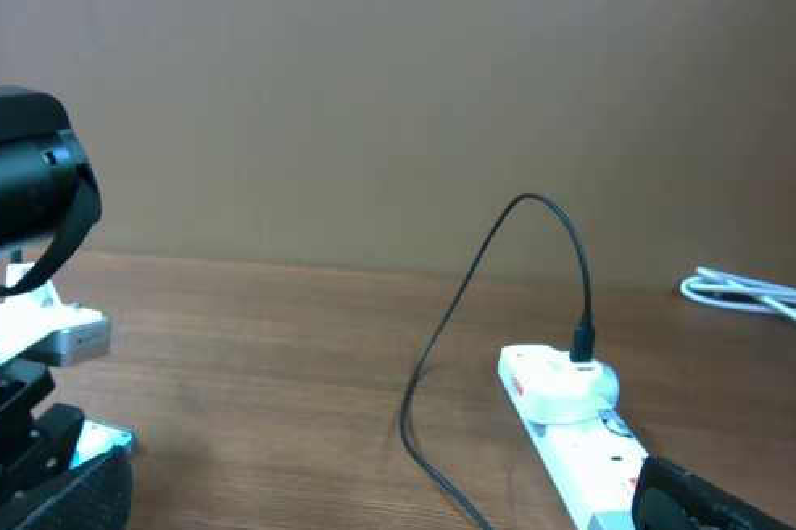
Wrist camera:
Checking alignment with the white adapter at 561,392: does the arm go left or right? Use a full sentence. To bring the tool in line with the white adapter at 561,392, nudge it right.
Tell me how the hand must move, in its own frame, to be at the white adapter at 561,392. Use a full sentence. In gripper coordinates, the offset from the fingertips to the white adapter at 561,392 is 11.9 centimetres right, 14.0 centimetres down and 22.2 centimetres forward.
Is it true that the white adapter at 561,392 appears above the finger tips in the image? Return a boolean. True.
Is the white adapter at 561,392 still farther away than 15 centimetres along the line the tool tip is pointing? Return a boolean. True
